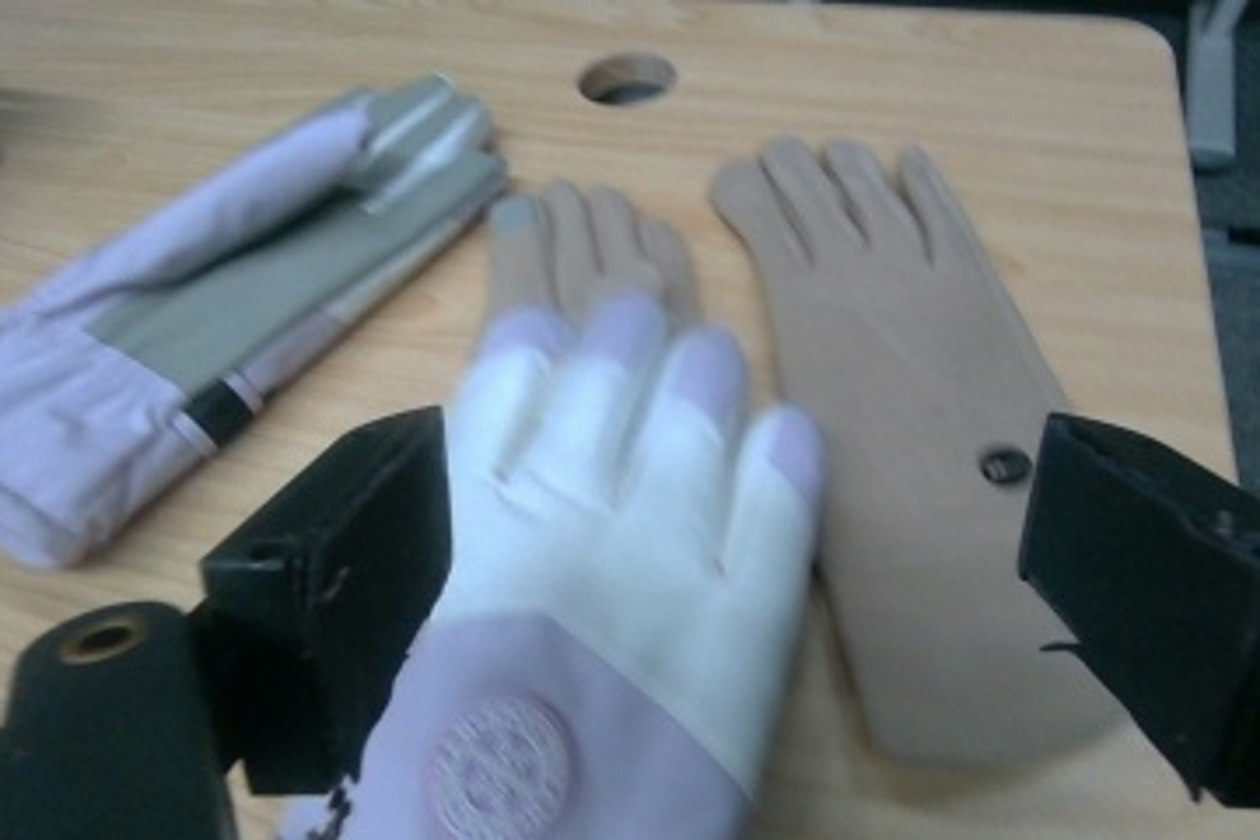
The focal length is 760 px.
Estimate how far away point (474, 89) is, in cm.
38.7
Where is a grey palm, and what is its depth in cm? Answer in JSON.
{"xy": [183, 330], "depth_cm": 25.8}
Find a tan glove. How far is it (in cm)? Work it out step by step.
Position in the image: (575, 239)
Endpoints: (493, 249), (688, 261)
Apparent size = √((688 − 493)² + (261 − 249)²) = 195 px
Real size ≈ 7.5 cm
Distance = focal length × real size ÷ apparent size = 760 × 7.5 ÷ 195 = 29.2 cm
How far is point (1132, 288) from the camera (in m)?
0.268
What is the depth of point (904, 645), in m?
0.191
